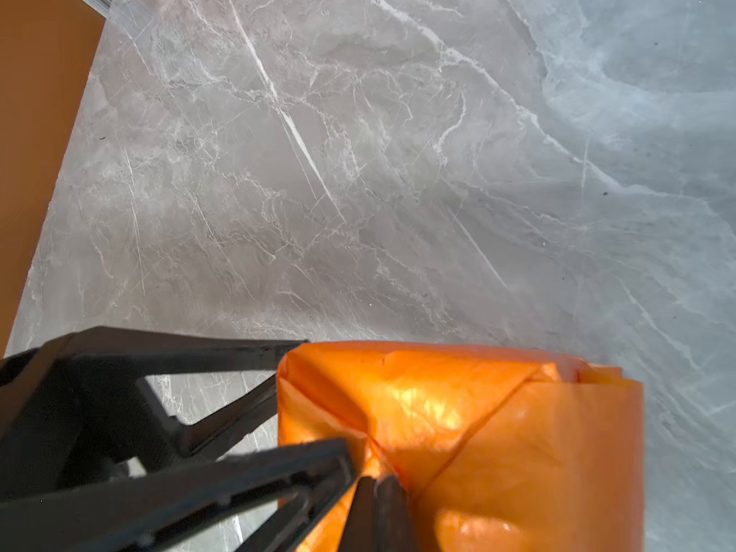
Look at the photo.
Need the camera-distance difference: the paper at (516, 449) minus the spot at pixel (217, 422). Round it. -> -0.06 meters.
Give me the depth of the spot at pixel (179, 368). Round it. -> 0.13 meters.
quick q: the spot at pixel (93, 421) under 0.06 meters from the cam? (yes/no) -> No.
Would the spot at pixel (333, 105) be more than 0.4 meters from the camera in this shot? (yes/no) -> No.
